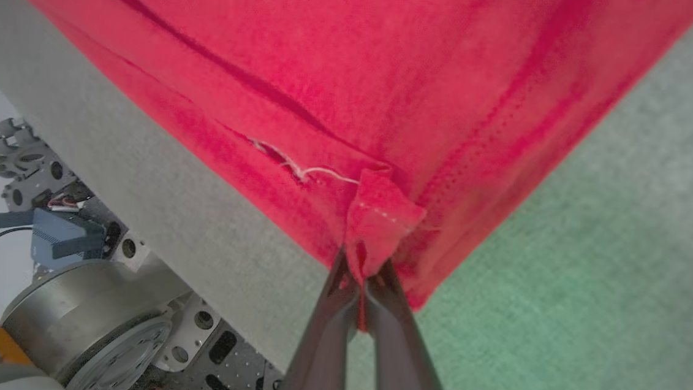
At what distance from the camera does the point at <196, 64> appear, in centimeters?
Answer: About 10.5 cm.
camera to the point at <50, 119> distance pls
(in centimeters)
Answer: About 14.4 cm.
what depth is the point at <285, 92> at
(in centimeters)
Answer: About 10.1 cm.
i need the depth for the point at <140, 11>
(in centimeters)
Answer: About 10.7 cm.
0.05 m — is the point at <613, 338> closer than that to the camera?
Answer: Nope.
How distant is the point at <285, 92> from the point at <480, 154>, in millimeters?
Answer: About 65 mm.
